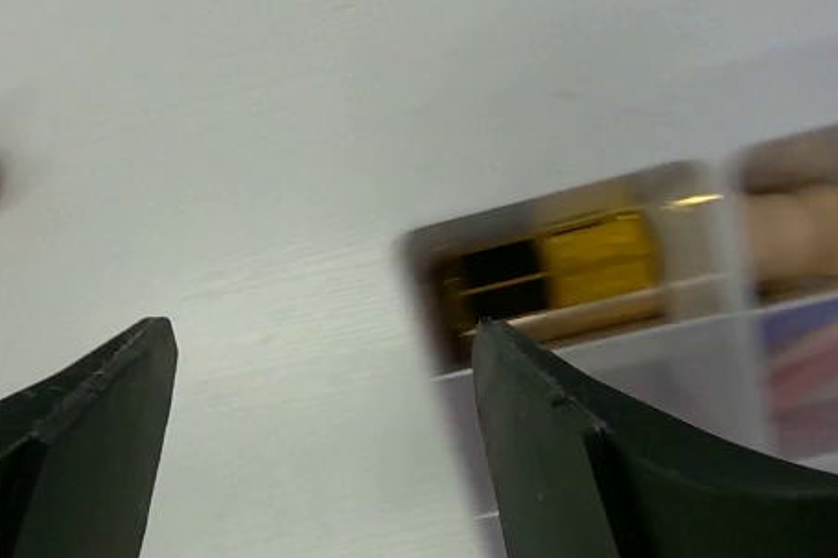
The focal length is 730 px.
**Question:** Would translating the gripper in the image's +x direction increase its horizontal distance from the gold-black lipstick tube at (564, 264)? Return a boolean.
**Answer:** False

**Question:** Please state how far the gold-black lipstick tube at (564, 264) has to travel left/right, up/down and forward/back, in directions relative to the camera, to get to the peach sponge at (807, 232). Use cm.
**Answer:** 8.0 cm to the right; 1.2 cm up; 2.4 cm back

